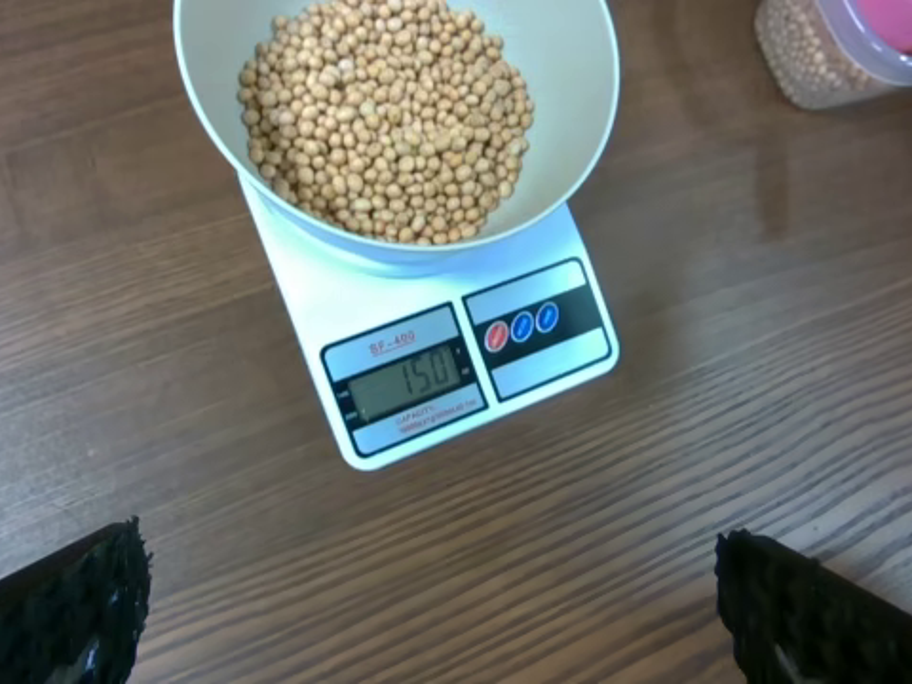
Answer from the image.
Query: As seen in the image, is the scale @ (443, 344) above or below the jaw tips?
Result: above
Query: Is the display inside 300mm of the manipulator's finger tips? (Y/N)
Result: Y
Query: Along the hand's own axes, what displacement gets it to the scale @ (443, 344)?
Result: 2mm to the left, 60mm down and 198mm forward
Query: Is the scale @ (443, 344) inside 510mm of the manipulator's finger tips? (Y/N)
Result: Y
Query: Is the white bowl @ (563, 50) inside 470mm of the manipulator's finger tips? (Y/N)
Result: Y
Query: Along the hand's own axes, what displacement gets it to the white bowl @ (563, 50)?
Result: 51mm to the right, 69mm up and 231mm forward
